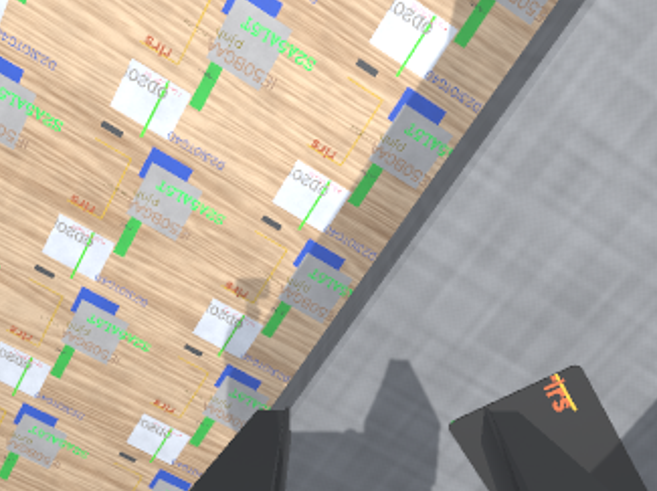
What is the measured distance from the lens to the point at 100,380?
1.232 m

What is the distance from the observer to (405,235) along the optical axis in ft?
0.704

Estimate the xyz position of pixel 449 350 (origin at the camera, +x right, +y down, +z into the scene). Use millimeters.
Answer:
(45, 38, 216)

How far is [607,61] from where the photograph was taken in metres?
0.179

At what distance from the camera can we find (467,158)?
0.196 metres

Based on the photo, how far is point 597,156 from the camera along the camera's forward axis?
0.189 meters

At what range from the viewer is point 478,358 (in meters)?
0.217

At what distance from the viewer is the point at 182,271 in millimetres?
1137

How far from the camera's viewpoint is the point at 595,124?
18.6 cm

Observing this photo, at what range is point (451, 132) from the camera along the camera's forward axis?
1.023m
